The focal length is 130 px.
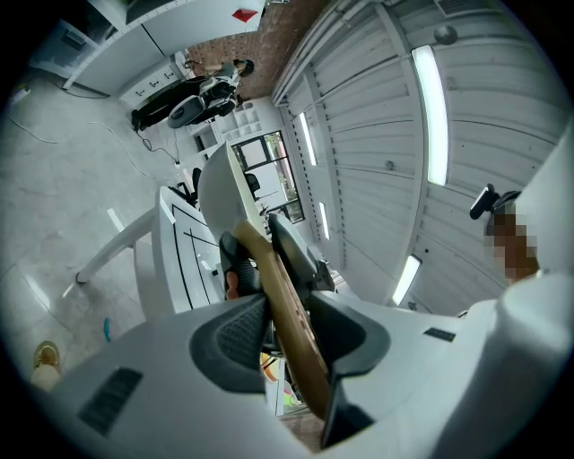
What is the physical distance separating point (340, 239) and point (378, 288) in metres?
1.66

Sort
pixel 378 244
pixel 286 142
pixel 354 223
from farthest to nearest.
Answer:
pixel 286 142, pixel 354 223, pixel 378 244

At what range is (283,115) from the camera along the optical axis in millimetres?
3193

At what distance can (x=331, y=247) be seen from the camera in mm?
4325

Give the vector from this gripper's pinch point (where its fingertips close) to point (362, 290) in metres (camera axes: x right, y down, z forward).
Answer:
(2.309, 1.858, 3.576)

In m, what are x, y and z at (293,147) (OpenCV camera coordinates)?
(0.170, -2.429, 3.650)

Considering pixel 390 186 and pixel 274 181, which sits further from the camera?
pixel 274 181

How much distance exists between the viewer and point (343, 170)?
2598 millimetres

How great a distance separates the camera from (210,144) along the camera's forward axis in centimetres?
302.5

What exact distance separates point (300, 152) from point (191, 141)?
3.07 metres

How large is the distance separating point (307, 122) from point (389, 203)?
2255 mm

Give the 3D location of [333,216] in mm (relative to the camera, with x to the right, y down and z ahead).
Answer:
(1261, -362, 3665)

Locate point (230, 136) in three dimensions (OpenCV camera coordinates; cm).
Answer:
(-150.0, -244.7, 301.0)

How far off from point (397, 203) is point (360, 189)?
0.81 meters

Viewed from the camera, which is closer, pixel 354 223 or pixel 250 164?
pixel 354 223

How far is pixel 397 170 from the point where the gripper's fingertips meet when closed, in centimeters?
220.3

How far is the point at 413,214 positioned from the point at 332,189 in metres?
1.96

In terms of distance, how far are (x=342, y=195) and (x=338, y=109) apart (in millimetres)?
1829

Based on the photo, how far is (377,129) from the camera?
57.16 inches

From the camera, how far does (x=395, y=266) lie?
7.011 ft

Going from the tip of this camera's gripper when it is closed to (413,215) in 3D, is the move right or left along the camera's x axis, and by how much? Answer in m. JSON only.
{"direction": "right", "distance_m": 1.490}

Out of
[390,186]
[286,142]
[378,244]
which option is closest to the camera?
[390,186]

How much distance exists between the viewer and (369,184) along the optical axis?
2.09m

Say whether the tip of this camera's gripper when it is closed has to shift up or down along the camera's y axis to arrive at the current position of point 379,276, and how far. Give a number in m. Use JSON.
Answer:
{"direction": "down", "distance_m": 1.040}

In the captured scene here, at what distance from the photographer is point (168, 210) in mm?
292

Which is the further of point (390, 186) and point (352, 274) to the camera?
point (352, 274)

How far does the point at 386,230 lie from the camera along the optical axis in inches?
83.54
